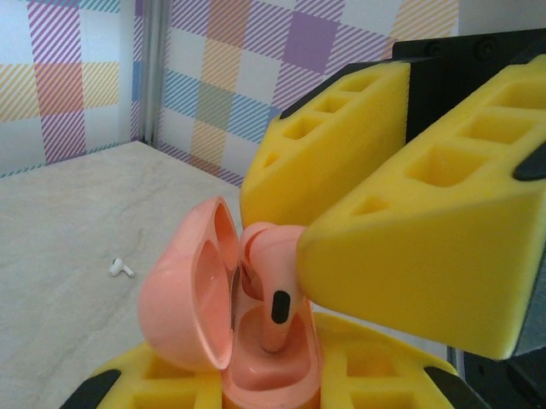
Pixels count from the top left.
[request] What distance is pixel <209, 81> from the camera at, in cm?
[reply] 72.6 cm.
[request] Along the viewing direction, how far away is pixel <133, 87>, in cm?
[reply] 74.7 cm.
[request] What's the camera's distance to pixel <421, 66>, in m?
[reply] 0.094 m.
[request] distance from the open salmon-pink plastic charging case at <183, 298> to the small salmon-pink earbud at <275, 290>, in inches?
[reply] 0.7 in.
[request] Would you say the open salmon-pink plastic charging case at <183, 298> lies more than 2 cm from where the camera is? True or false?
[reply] True.
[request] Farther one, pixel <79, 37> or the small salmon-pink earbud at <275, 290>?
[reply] Pixel <79, 37>.
